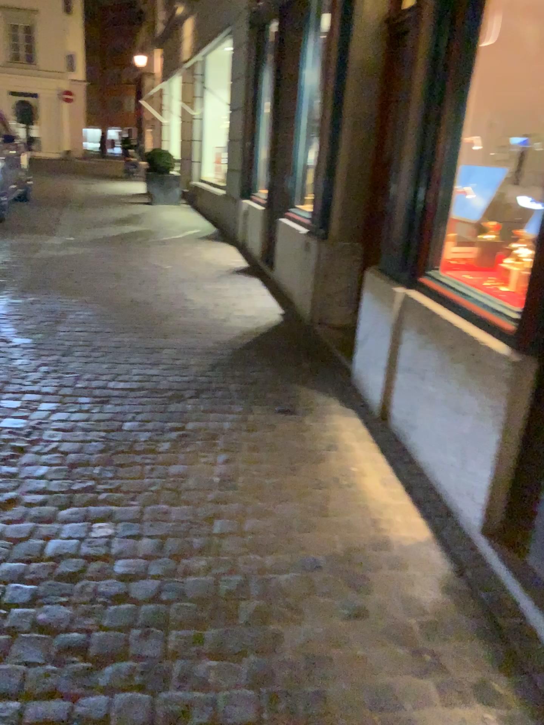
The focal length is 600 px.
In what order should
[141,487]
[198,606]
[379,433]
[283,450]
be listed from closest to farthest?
[198,606]
[141,487]
[283,450]
[379,433]

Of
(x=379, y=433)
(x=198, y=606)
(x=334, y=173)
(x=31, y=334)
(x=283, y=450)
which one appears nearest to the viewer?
(x=198, y=606)

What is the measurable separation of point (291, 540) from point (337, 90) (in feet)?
11.5

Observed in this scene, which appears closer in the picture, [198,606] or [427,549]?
[198,606]

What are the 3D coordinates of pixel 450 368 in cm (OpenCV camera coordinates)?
(76, 6, 255)

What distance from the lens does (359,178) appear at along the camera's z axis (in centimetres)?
445

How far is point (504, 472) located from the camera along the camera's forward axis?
2123 millimetres

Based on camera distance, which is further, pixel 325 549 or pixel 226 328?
pixel 226 328

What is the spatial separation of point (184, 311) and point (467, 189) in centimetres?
268

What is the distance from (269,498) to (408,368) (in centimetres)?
103

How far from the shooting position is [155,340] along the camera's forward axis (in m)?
4.24

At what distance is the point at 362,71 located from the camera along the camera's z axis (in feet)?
13.8

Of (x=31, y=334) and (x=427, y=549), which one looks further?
(x=31, y=334)

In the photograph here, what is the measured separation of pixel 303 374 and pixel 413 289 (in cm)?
105

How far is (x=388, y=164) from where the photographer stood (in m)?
4.35

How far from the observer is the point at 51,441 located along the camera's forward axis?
9.16 ft

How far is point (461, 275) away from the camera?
9.48ft

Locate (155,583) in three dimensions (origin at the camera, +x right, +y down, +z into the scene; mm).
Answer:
(-371, 739, 1939)

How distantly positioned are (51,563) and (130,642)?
0.46m

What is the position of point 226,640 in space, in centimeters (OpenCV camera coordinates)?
(-13, 83, 175)

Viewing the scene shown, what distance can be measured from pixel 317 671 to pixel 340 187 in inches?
140

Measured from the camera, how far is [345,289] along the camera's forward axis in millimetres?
4625

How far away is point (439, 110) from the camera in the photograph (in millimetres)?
2789
